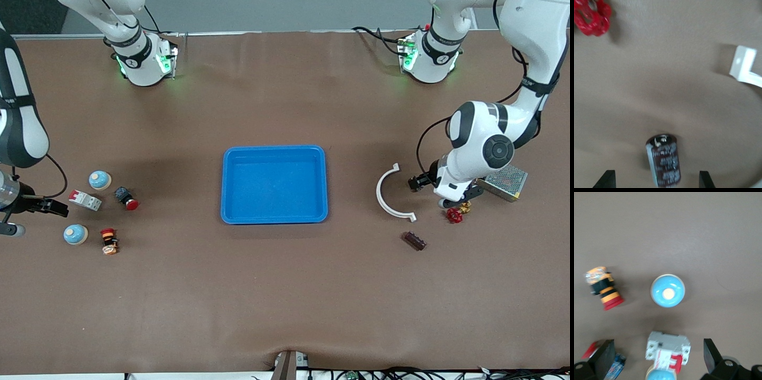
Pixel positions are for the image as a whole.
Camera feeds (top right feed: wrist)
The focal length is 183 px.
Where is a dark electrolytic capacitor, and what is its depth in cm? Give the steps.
Position in the image: (664, 161)
Opposite edges: (649, 163), (678, 159)
Size in pixels = √((678 − 649)² + (163 − 159)²) = 29 px
Physical size ≈ 2.9 cm
Distance from the camera = focal length × physical size ÷ size in pixels = 183 × 2.9 ÷ 29 = 18.3 cm
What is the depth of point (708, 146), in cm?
19.5
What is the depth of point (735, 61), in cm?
15.7
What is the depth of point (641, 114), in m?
0.182
